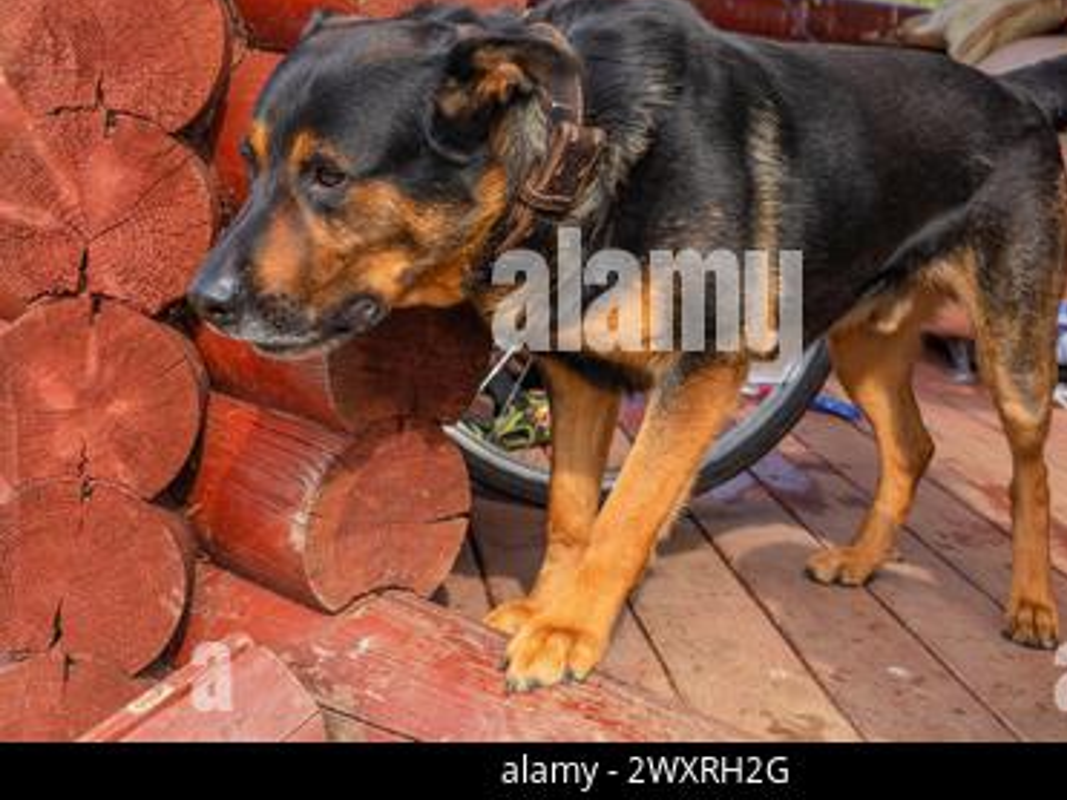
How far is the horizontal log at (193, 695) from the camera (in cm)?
177.7
